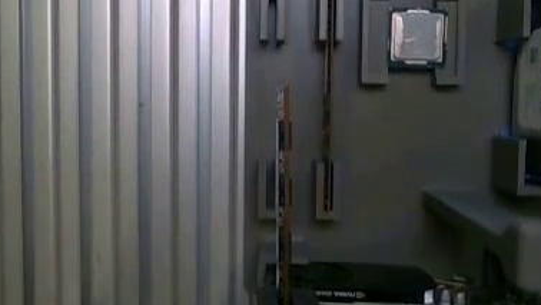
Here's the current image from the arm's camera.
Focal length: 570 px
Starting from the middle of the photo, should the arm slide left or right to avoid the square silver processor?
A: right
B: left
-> B
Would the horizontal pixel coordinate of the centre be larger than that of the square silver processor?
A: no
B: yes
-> A
